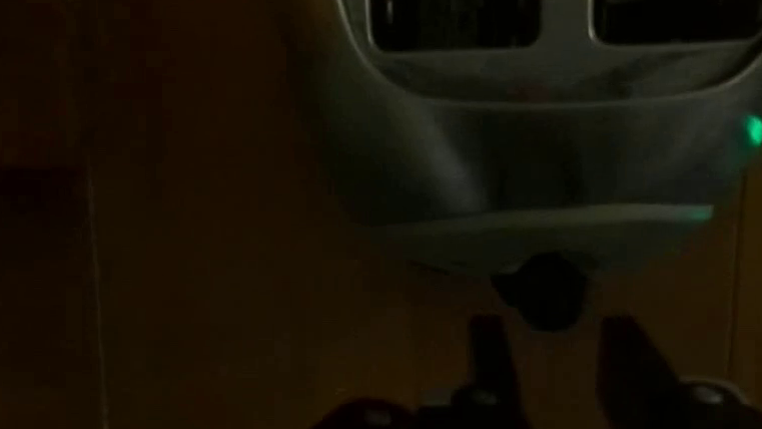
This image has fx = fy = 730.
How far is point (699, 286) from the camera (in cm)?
34.0
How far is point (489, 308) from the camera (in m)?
0.343
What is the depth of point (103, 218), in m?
0.337
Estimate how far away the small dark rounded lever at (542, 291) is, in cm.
19.7
